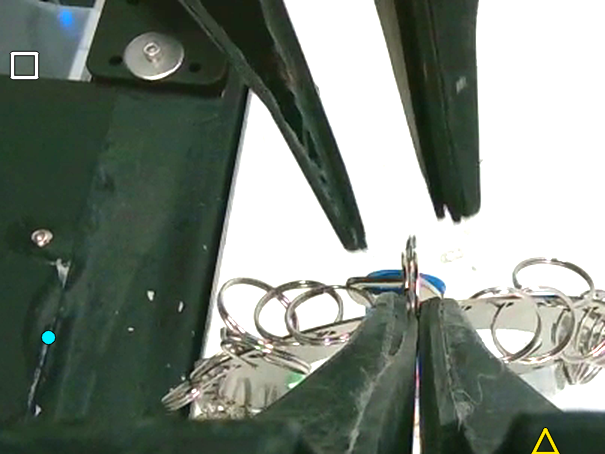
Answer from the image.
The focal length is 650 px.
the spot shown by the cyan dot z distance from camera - 12.0 inches.
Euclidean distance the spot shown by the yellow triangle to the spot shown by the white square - 15.1 inches.
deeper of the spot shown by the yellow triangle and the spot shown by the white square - The spot shown by the white square.
